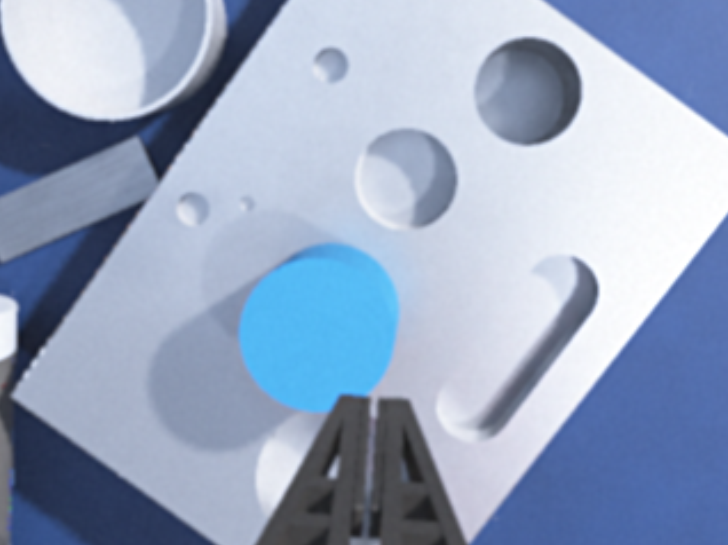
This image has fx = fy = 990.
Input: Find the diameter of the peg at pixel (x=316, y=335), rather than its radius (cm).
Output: 4.2
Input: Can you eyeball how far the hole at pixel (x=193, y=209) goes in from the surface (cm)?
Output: 0.6
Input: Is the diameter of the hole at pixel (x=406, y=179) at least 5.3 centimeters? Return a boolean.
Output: false
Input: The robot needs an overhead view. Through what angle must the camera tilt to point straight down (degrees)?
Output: 9
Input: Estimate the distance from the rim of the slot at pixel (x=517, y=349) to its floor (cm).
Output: 1.2
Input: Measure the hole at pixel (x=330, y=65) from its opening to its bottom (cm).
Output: 0.8
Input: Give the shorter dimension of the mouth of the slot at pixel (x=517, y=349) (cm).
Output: 2.3
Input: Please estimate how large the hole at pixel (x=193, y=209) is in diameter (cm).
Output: 1.0
